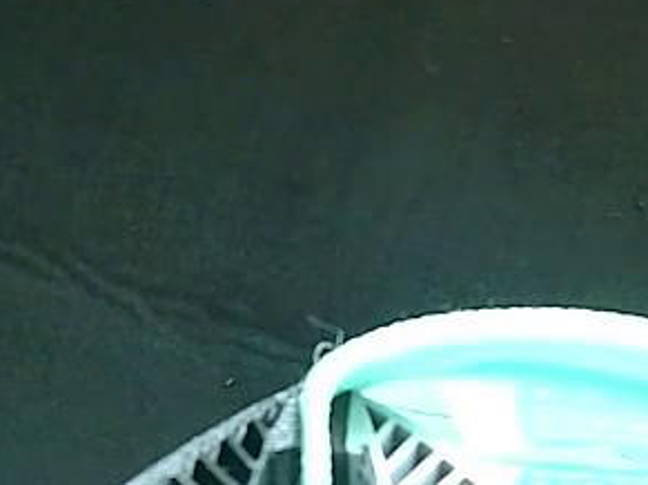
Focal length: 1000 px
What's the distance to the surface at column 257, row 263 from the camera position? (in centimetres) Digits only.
31.4
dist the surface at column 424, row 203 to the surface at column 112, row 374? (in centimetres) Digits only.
10.8
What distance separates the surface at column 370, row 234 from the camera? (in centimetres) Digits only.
31.4
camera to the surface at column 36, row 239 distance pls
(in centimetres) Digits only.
32.3
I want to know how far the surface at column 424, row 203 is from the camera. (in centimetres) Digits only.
31.5
